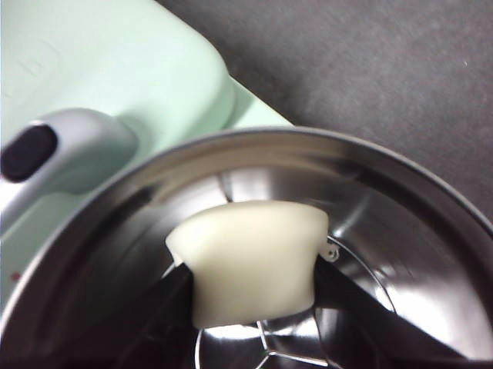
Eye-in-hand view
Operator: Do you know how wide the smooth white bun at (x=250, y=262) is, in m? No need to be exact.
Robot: Around 0.04 metres across.
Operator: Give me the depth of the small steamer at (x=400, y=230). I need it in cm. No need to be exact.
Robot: It's 11 centimetres away.
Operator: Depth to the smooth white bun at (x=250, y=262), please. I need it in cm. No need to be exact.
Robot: 10 centimetres from the camera.
